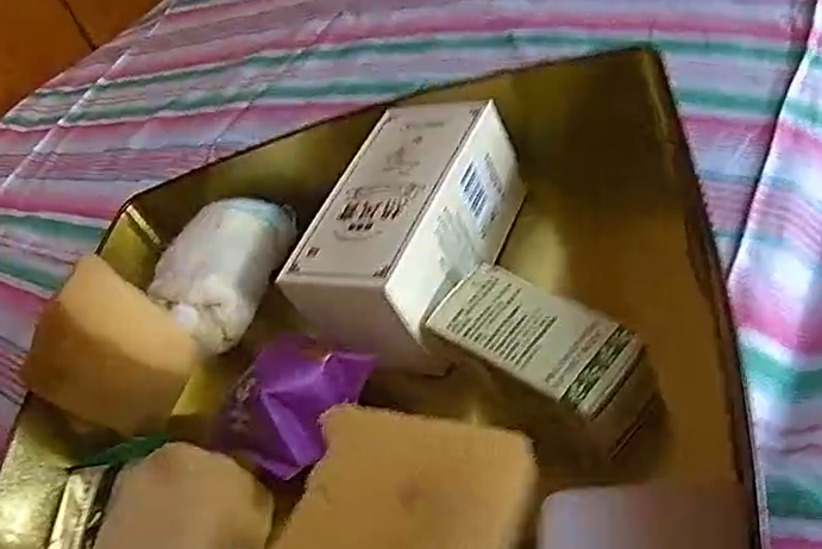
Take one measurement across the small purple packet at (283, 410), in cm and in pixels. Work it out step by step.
Real size ≈ 5.1 cm
Opposite edges: (249, 466), (325, 345)
Size in pixels = √((325 - 249)² + (466 - 345)²) = 143 px
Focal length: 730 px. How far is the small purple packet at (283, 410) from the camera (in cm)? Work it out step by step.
Distance = focal length × real size / size in pixels = 730 × 5.1 / 143 = 26.0 cm
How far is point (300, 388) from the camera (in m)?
0.248
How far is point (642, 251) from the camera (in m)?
0.278
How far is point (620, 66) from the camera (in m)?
0.274
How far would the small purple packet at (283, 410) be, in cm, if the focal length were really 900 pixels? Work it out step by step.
Distance = focal length × real size / size in pixels = 900 × 5.1 / 143 = 32.1 cm
